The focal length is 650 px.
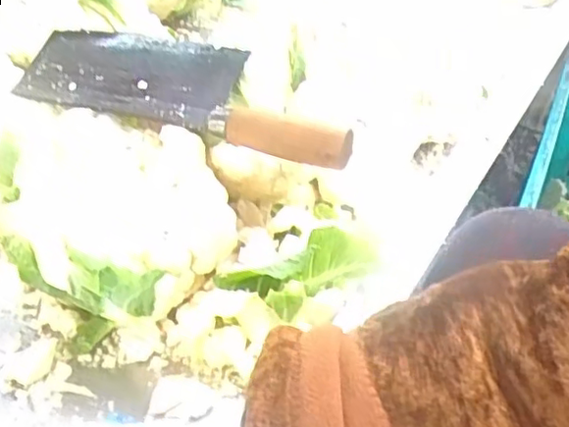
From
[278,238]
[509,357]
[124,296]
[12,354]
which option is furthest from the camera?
[278,238]

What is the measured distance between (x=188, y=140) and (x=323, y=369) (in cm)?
27.0

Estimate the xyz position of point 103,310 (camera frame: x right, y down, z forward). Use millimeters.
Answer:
(-112, 60, 401)

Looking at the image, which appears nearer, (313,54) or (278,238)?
(278,238)

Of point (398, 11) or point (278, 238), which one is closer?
point (278, 238)

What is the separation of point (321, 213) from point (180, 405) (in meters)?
0.19

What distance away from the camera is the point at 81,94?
0.49 meters

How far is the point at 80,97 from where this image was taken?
0.49 metres

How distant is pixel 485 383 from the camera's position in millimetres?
241

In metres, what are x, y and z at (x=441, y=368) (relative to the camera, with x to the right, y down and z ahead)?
(0.059, 0.059, 0.245)

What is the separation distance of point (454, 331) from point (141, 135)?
0.31 metres

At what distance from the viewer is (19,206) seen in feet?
1.42

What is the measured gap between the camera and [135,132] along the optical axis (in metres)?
0.49

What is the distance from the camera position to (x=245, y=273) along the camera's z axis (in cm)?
44.5

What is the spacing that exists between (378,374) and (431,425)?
27mm

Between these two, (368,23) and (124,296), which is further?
(368,23)

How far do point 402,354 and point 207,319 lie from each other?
8.03 inches

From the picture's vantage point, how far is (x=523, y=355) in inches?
9.48

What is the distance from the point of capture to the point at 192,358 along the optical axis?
1.427 feet

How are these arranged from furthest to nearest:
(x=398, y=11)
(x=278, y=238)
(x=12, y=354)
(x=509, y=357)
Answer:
(x=398, y=11) > (x=278, y=238) > (x=12, y=354) > (x=509, y=357)

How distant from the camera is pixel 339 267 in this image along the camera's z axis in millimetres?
445

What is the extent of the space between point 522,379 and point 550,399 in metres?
0.01

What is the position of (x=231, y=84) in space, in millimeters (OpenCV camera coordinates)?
(-40, -95, 481)
